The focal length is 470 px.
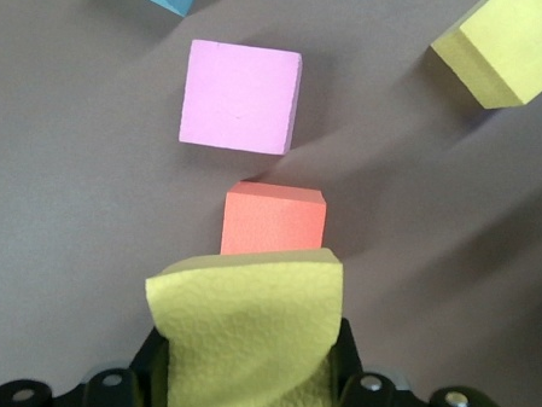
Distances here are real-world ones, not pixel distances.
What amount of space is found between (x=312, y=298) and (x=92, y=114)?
0.262 meters

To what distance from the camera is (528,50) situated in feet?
0.830

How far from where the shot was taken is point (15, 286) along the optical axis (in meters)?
0.364

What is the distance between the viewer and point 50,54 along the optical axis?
1.088ft

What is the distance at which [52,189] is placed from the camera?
349 mm

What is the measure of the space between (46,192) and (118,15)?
140 millimetres

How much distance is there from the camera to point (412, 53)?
31.4cm

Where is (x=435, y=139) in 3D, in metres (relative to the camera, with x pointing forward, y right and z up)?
(0.322, 0.115, 0.045)

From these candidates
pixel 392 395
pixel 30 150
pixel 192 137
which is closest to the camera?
pixel 392 395

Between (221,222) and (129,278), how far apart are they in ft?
0.270

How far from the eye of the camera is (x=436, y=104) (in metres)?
0.318

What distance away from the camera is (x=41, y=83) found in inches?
13.22

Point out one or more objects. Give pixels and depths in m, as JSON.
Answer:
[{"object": "yellow block", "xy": [245, 348], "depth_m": 0.137}]

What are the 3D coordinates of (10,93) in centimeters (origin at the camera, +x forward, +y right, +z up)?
(33.9, -18.9, 8.0)

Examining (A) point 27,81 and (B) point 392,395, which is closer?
(B) point 392,395

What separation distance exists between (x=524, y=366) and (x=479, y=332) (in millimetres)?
43

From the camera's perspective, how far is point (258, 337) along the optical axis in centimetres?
13.7

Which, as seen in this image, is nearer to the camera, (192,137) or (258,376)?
(258,376)
